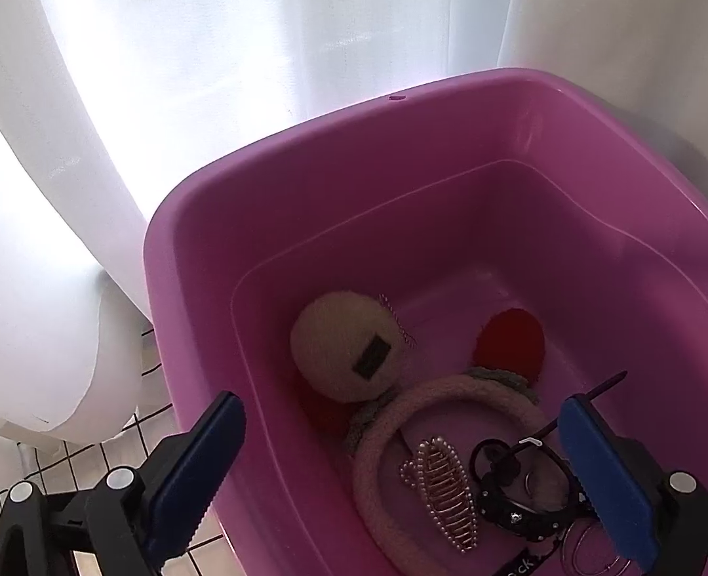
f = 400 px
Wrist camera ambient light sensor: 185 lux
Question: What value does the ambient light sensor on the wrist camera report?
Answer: 185 lux

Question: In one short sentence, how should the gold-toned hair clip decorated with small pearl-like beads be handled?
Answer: Grasp it gently by its sides so that the beads are not crushed or pulled loose.

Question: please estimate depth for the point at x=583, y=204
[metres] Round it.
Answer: 0.23 m

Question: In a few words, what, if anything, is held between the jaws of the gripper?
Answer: Nothing; the jaws are open.

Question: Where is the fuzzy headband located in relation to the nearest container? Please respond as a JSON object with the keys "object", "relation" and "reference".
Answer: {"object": "fuzzy headband", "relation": "in", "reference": "pink tub"}

